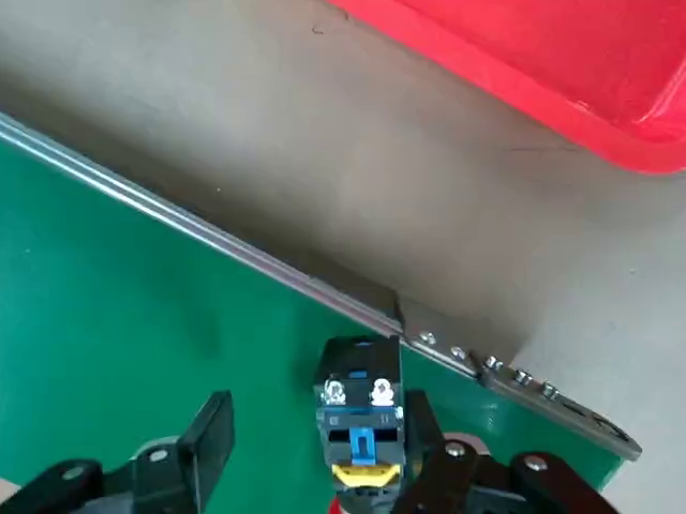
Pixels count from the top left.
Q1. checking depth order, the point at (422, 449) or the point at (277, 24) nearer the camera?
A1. The point at (422, 449) sits closer.

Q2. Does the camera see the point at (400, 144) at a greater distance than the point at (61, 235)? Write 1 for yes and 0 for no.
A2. 1

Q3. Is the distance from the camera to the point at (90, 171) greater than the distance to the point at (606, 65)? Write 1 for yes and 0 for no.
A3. 0

